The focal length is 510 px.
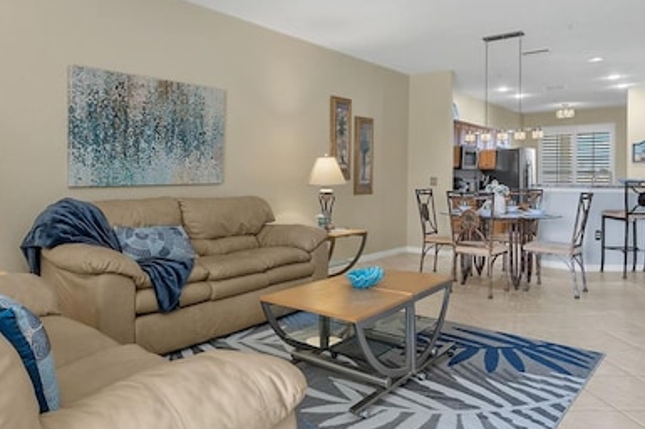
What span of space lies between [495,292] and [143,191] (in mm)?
3422

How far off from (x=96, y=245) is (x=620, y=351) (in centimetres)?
341

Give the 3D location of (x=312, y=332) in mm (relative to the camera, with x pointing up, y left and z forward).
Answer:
(-791, 82, 3480)

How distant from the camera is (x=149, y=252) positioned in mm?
3450

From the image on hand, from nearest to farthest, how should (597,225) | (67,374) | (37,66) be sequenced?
(67,374), (37,66), (597,225)

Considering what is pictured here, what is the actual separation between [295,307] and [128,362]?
103cm

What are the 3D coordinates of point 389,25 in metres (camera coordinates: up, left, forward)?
(1.92, -0.66, 5.17)

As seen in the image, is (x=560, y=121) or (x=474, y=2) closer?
(x=474, y=2)

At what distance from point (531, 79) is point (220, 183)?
18.4ft

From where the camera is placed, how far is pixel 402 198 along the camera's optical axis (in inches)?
297

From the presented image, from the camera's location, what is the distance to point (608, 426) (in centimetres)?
250

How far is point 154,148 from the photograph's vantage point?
4059 millimetres

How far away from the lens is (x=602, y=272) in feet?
20.6

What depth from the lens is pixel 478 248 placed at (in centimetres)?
501

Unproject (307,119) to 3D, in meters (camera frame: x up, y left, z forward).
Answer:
(1.08, 0.19, 5.71)

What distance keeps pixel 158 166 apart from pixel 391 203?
12.8 feet

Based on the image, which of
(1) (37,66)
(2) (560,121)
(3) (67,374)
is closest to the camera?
(3) (67,374)

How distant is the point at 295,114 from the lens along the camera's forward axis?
5.55 meters

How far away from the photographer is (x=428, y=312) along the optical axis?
13.8ft

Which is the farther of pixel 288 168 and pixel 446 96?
pixel 446 96

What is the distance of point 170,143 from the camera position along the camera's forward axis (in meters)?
4.18

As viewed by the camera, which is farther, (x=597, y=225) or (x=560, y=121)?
(x=560, y=121)

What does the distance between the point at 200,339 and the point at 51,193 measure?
1.49m
